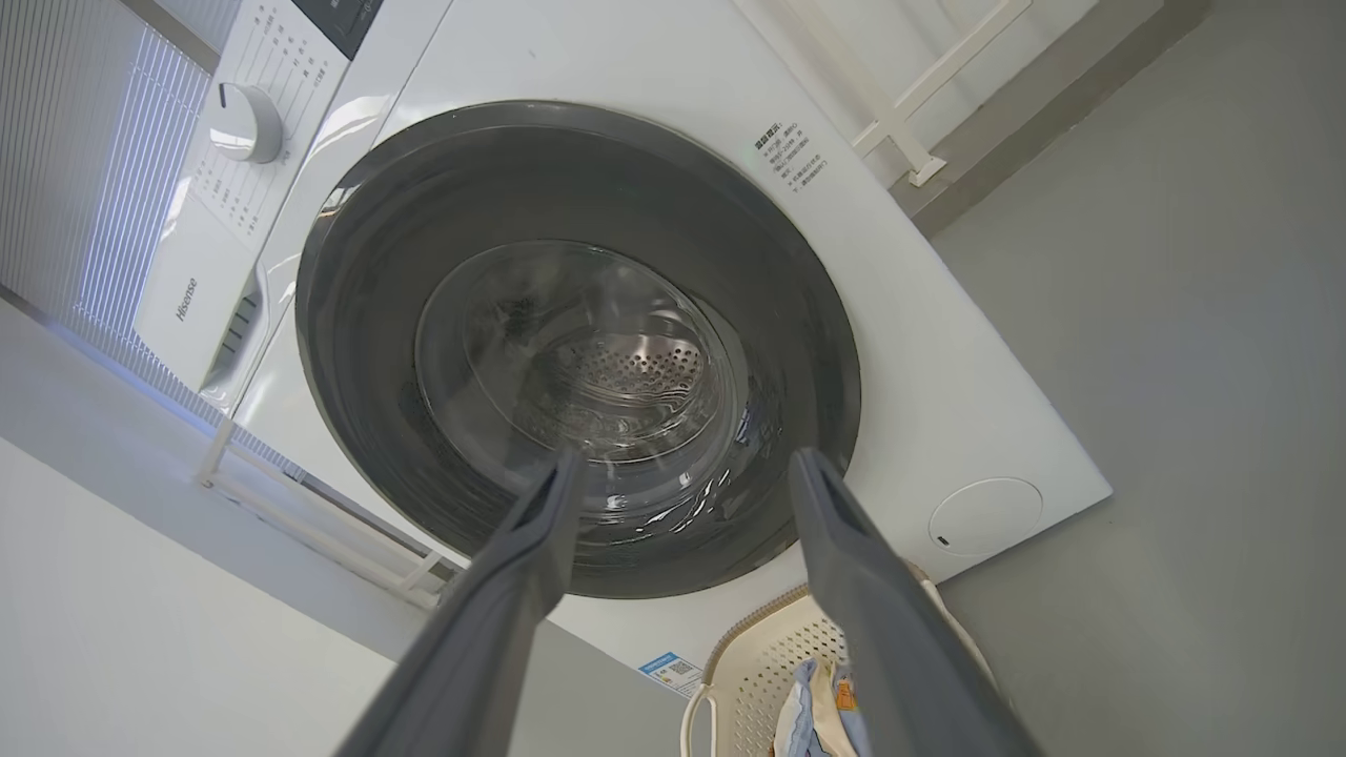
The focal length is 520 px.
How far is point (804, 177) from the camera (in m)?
0.359
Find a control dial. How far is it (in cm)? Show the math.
Location: (246, 122)
Edges: (206, 118), (283, 128)
Apparent span = sqrt((283 - 206)^2 + (128 - 118)^2) = 78 px
Actual span: about 5.2 cm
Distance = focal length * actual span / apparent span = 520 * 5.2 / 78 = 34.7 cm
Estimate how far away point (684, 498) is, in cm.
50.3
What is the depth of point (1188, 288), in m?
0.575
